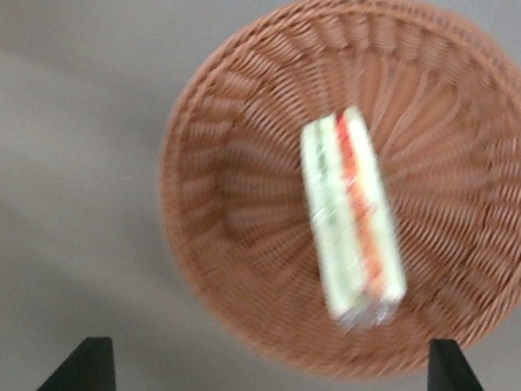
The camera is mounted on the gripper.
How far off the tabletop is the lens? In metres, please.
0.440
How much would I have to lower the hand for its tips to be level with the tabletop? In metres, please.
0.291
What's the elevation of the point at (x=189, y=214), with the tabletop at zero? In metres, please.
0.043
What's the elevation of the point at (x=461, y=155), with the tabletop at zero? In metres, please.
0.016
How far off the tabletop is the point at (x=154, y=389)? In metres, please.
0.000
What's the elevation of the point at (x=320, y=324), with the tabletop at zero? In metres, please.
0.028
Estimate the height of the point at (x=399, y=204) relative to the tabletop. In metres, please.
0.016
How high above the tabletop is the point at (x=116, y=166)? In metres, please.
0.000
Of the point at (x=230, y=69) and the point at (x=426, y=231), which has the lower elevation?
point at (x=426, y=231)
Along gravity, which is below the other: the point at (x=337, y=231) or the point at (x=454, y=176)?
point at (x=454, y=176)
